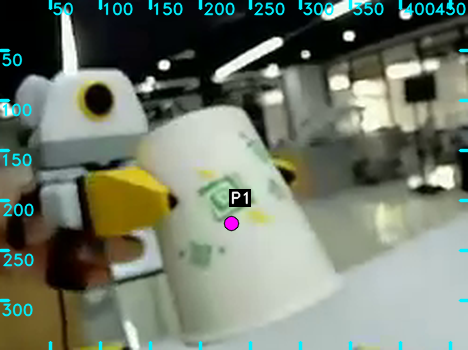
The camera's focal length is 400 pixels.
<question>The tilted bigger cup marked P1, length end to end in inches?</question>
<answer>Roughly 3.3 inches at its longest.</answer>
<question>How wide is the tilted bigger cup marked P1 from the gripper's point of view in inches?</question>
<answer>About 2.1 inches.</answer>
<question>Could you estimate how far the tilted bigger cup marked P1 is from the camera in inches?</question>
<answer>Maybe 5.3 inches.</answer>
